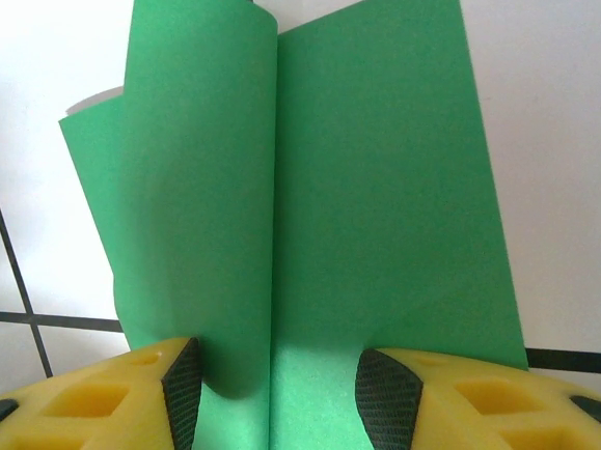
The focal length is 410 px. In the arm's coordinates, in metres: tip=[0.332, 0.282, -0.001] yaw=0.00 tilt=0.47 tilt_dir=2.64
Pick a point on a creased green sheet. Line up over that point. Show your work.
Creased green sheet: at (184, 191)
Going straight down, the gripper lands at: (291, 356)
Offset right in the picture ≈ -0.016 m
Offset up in the picture ≈ 0.039 m
Picture right, in the arm's axes = (cos(yaw), sin(yaw)) = (cos(0.00), sin(0.00)) = (1.000, 0.000)
Picture up, in the arm's axes = (-sin(yaw), cos(yaw)) = (0.000, 1.000)
Move = offset right × picture right + offset up × picture up = -0.016 × (1.000, 0.000) + 0.039 × (0.000, 1.000) = (-0.016, 0.039) m
Target = tip + move = (0.332, 0.282) + (-0.016, 0.039) = (0.316, 0.321) m
Length of the move = √((-0.016)² + 0.039²) = 0.042 m
Lined up before moving (within 0.02 m)? 0.042 ≥ 0.02, so no
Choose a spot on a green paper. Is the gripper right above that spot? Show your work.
Green paper: at (384, 236)
Going straight down, the gripper lands at: (291, 356)
Offset right in the picture ≈ 0.021 m
Offset up in the picture ≈ 0.032 m
Picture right, in the arm's axes = (cos(yaw), sin(yaw)) = (cos(0.00), sin(0.00)) = (1.000, 0.000)
Picture up, in the arm's axes = (-sin(yaw), cos(yaw)) = (0.000, 1.000)
Move = offset right × picture right + offset up × picture up = 0.021 × (1.000, 0.000) + 0.032 × (0.000, 1.000) = (0.021, 0.032) m
Target = tip + move = (0.332, 0.282) + (0.021, 0.032) = (0.353, 0.314) m
Length of the move = √(0.021² + 0.032²) = 0.038 m
Lined up (within 0.02 m)? 0.038 ≥ 0.02, so no
